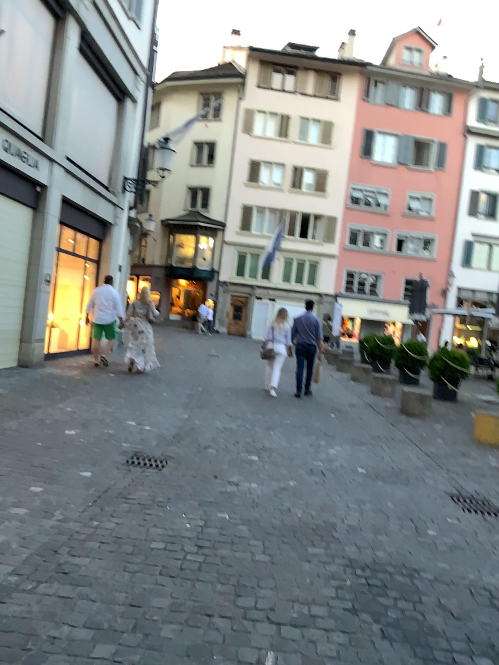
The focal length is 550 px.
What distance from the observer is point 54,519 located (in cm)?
339

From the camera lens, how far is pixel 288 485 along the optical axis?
4.59 metres

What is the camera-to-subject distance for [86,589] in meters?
2.60

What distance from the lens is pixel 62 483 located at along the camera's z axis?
4.06m

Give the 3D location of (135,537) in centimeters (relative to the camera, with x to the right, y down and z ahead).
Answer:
(-66, 124, 323)

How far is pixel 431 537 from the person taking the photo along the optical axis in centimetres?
386

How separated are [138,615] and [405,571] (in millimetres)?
1604

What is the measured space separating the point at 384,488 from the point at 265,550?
6.67 feet

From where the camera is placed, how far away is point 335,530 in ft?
12.2

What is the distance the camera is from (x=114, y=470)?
452 centimetres

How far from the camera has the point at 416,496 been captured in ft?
15.9

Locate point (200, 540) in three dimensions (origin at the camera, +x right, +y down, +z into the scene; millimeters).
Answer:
(-288, 1280, 3279)

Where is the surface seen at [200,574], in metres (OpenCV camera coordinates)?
(-0.25, 1.29, 2.85)

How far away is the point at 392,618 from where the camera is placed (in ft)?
8.65
